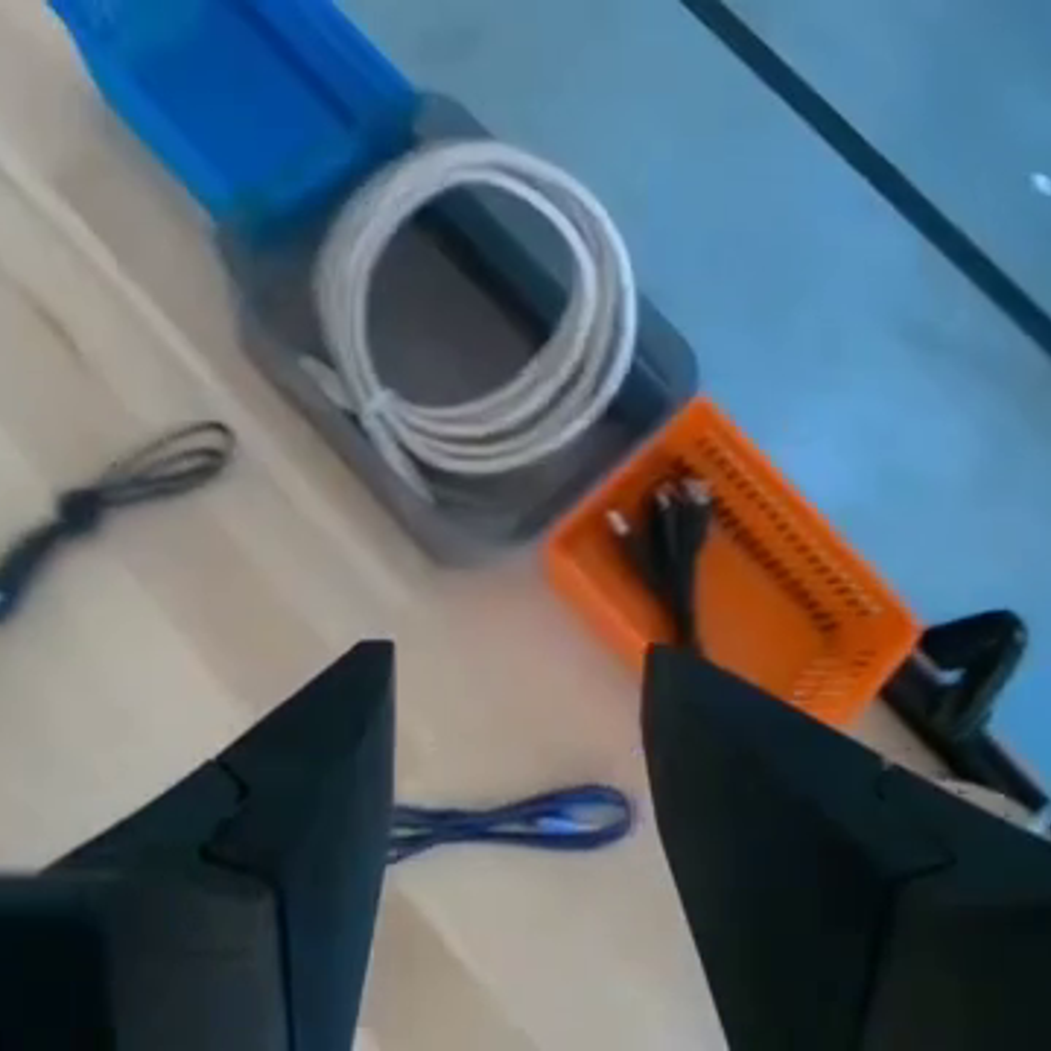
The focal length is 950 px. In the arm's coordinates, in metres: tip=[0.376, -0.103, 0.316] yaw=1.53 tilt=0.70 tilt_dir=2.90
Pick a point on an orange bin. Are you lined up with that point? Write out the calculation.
Orange bin: pixel (751, 570)
Where the gripper would land, going straight down: (339, 795)
Error right in the picture ≈ 0.207 m
Error up in the picture ≈ 0.113 m
Picture right, in the arm's axes = (cos(yaw), sin(yaw)) = (cos(1.53), sin(1.53)) = (0.041, 0.999)
Picture up, in the arm's axes = (-sin(yaw), cos(yaw)) = (-0.999, 0.041)
Move = error right · picture right + error up · picture up = 0.207 · (0.041, 0.999) + 0.113 · (-0.999, 0.041) = (-0.104, 0.211) m
Target = tip + move = (0.376, -0.103) + (-0.104, 0.211) = (0.272, 0.108) m
Length of the move = √((-0.104)² + 0.211²) = 0.235 m
Lined up (within 0.02 m)? 0.235 ≥ 0.02, so no
